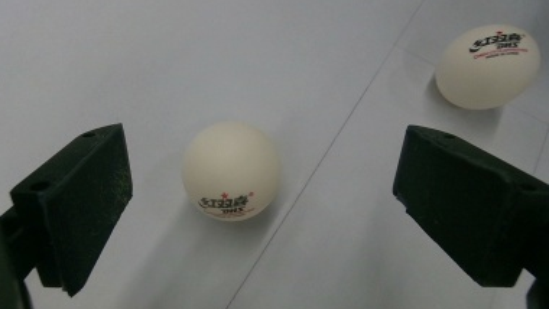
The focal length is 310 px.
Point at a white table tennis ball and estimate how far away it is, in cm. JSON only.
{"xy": [489, 67], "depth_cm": 13.9}
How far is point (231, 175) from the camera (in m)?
0.11
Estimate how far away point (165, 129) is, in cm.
15.4
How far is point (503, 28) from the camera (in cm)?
13.9
